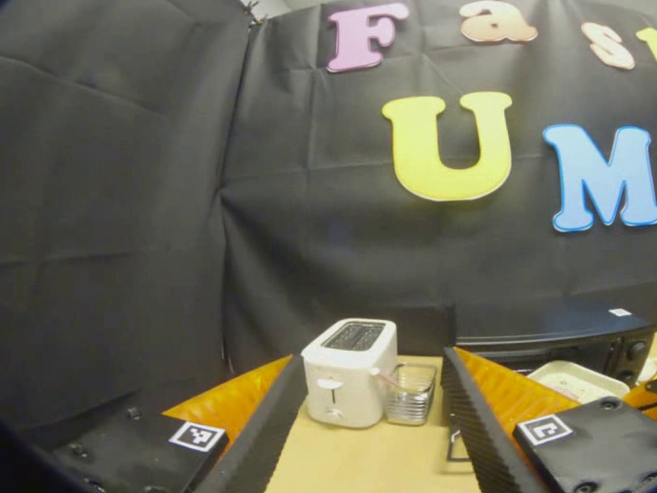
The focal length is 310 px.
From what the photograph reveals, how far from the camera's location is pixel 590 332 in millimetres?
321

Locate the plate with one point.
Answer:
(579, 381)

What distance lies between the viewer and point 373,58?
0.83m

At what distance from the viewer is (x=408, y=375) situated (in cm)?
54.6

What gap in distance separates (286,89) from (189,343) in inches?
37.13

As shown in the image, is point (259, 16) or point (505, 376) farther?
point (259, 16)

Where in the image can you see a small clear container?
(412, 394)

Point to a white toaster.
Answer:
[349,372]

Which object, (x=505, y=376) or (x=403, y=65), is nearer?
(x=505, y=376)

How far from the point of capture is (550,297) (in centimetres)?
60.8

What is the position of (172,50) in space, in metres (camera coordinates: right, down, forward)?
(-0.524, -0.673, 0.678)

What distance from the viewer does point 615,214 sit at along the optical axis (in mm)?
529

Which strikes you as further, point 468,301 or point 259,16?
point 259,16

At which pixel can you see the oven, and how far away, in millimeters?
[564, 336], 339 millimeters

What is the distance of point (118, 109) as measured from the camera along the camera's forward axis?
0.56 metres

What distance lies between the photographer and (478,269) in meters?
0.68

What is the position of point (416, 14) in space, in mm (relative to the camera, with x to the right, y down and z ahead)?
(294, -955, 771)

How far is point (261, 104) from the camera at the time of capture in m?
0.90

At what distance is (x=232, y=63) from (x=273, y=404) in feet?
4.00

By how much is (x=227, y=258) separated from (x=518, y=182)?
2.784 ft

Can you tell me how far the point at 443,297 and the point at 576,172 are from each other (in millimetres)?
521
